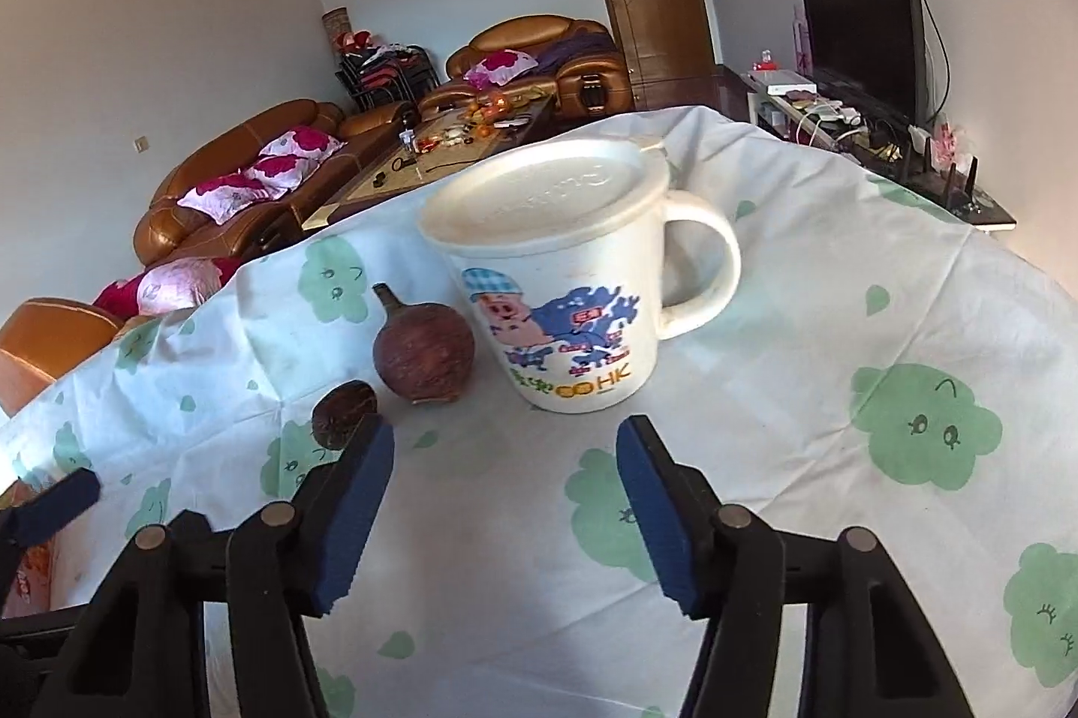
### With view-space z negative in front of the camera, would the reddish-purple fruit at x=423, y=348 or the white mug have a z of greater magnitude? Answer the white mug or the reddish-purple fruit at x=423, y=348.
the reddish-purple fruit

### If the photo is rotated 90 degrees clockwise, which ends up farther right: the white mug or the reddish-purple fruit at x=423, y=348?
the white mug

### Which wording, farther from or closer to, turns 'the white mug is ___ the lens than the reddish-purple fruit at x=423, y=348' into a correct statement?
closer to

